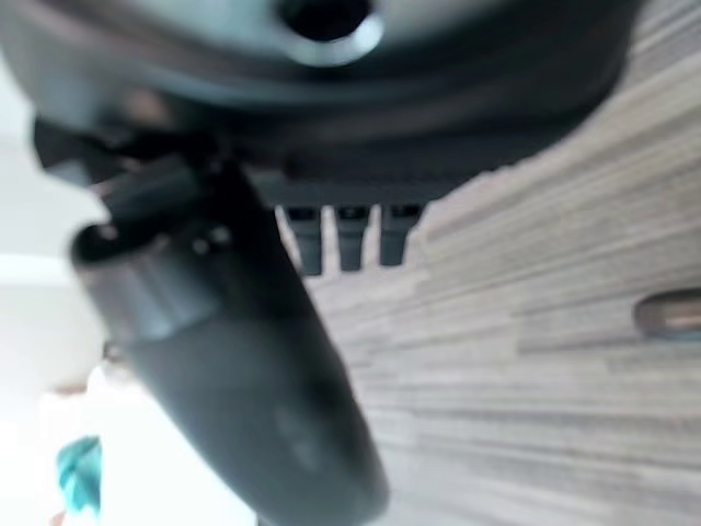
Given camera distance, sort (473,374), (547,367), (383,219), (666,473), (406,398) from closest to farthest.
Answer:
(383,219) → (666,473) → (547,367) → (473,374) → (406,398)

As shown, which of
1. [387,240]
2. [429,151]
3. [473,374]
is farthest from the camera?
[473,374]

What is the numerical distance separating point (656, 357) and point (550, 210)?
0.288 m

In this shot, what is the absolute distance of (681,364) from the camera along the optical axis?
1.558 ft

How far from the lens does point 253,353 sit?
6.4 cm

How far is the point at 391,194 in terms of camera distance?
0.076 metres

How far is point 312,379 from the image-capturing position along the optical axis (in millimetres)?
71

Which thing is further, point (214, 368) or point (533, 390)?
point (533, 390)

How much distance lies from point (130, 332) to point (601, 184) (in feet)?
2.289

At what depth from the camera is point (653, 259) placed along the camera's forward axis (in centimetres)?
50.1

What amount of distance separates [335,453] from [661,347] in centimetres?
63.6

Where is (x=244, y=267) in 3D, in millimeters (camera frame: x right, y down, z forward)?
(-20, -1, 62)

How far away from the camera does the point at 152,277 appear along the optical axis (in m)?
0.054

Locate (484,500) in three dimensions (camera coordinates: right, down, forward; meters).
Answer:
(0.295, 0.495, 0.723)

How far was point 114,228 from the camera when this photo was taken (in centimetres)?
5.8

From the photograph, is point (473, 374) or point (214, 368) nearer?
point (214, 368)

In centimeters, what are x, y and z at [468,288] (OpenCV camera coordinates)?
(27.6, 3.4, 76.8)

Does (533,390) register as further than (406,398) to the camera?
No

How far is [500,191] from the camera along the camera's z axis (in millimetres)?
705

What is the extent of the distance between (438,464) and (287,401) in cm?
91.1

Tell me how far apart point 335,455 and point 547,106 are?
0.081 metres

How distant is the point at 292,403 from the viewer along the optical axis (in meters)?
0.069

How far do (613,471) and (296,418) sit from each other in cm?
70.8
